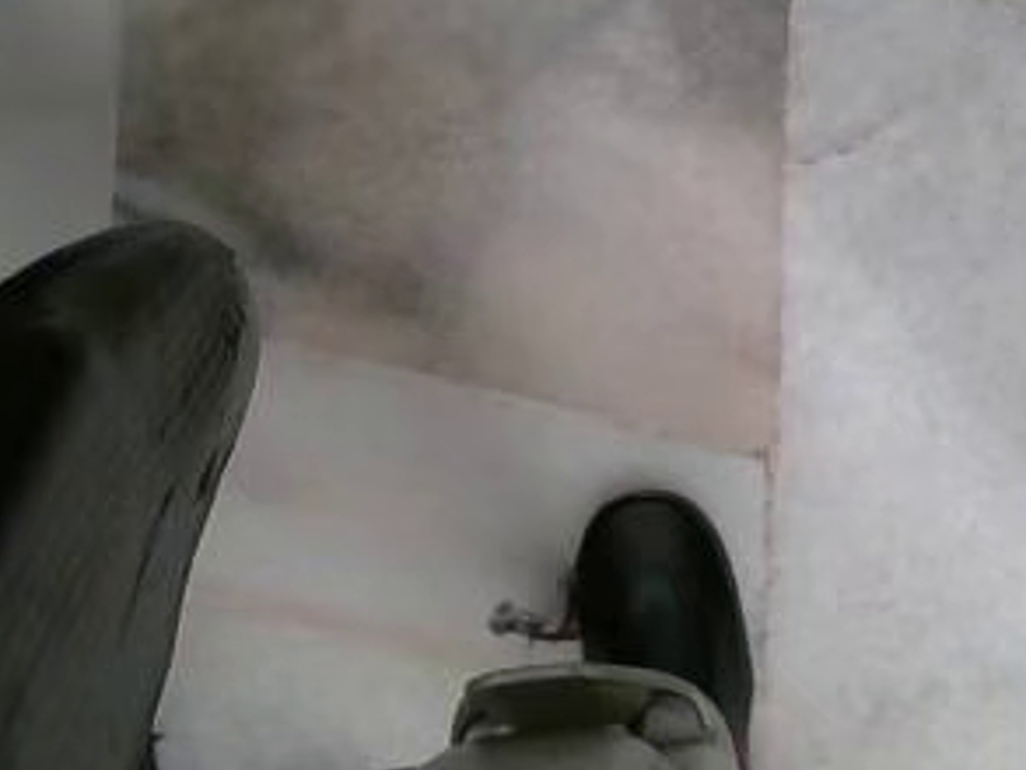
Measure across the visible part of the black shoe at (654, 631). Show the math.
Real span ≈ 7.0 cm
Opposite edges: (582, 650), (742, 610)
Span in pixels = √((742 − 582)² + (650 − 610)²) = 165 px
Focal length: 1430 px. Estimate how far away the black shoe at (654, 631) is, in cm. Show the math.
Depth = focal length × real span / span in pixels = 1430 × 7.0 / 165 = 60.7 cm
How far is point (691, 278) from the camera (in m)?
0.64
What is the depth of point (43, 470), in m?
0.07
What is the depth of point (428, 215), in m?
0.65
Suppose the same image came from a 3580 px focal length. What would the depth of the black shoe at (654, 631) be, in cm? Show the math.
Depth = focal length × real span / span in pixels = 3580 × 7.0 / 165 = 151.9 cm
